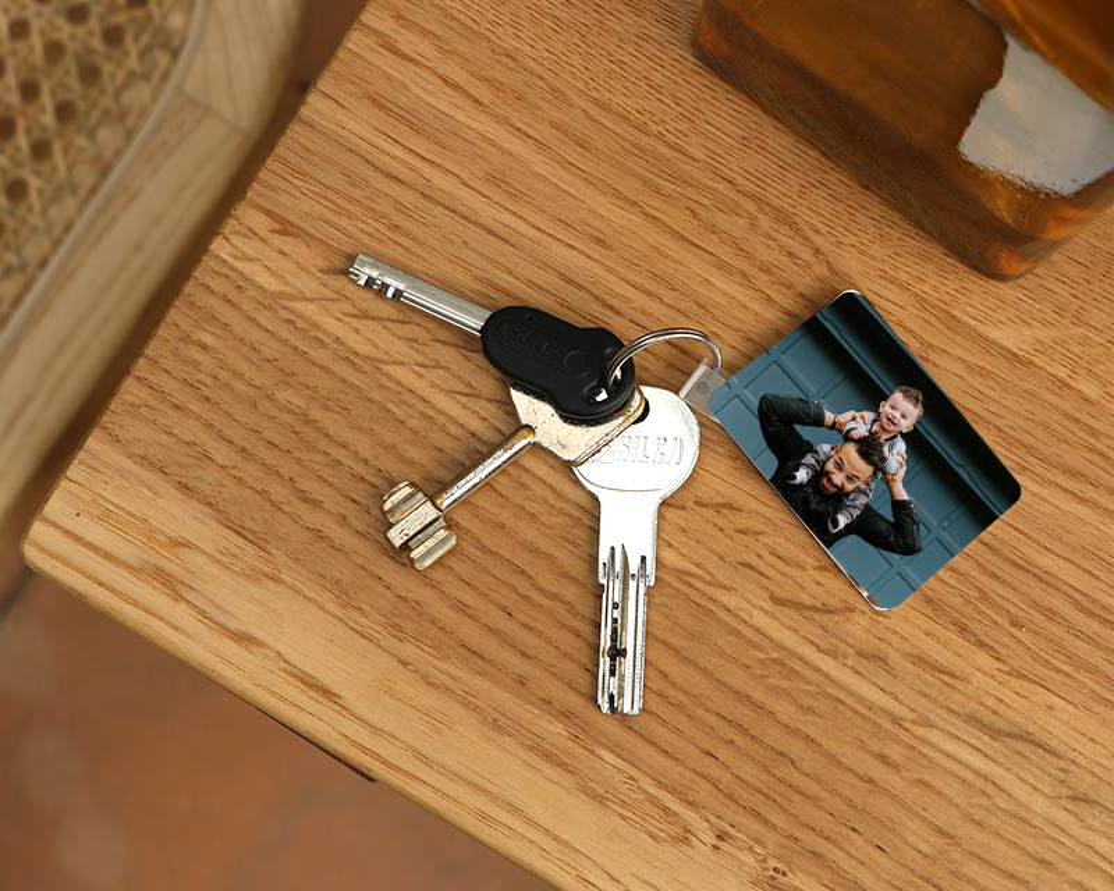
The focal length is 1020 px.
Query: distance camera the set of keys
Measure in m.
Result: Roughly 0.191 m.
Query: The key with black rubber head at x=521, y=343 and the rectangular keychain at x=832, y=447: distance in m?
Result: ~0.062 m
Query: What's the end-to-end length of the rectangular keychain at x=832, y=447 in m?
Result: Looks like 0.053 m.
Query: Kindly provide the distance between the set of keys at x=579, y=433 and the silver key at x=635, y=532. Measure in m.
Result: About 0.021 m, straight-line.
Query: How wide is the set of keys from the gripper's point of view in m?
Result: Just about 0.069 m.
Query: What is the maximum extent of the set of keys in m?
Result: Roughly 0.099 m at its longest.
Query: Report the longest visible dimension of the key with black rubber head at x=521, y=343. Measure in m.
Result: close to 0.056 m
